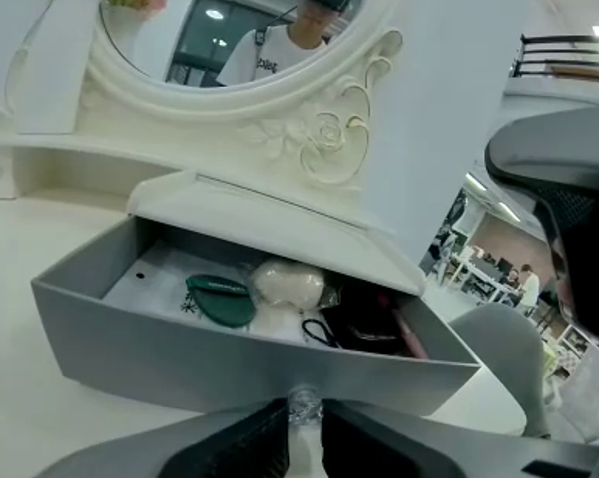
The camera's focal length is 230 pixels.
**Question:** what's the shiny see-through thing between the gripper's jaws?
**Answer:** a clear knob

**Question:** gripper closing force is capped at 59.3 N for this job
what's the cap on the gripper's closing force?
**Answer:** 59.3 N

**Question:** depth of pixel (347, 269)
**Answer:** The z-distance from the camera to pixel (347, 269) is 167 mm.

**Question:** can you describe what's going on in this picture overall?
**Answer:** a gripper is at the front of a pale vanity table, with its jaws by an open drawer that holds a few small items. an ornate framed mirror stands above it and reflects a person in a white t-shirt. off to the right there's a bright room with people and furniture in the background.

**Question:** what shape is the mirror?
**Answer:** rounded, like an oval

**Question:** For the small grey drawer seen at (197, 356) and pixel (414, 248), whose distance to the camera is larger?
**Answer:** Of the small grey drawer seen at (197, 356) and pixel (414, 248), the one farther from the camera is pixel (414, 248).

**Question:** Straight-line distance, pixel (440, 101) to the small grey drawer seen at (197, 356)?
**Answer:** The actual distance between pixel (440, 101) and the small grey drawer seen at (197, 356) is close to 596 mm.

